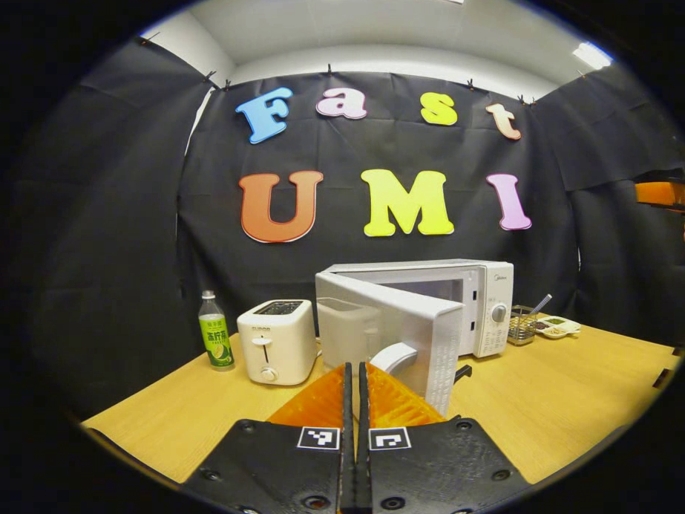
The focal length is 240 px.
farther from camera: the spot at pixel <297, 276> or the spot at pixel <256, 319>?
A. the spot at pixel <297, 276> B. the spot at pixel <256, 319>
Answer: A
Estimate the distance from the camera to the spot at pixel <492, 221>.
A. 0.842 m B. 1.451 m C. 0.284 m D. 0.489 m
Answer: A
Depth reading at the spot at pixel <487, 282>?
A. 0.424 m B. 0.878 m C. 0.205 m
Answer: A
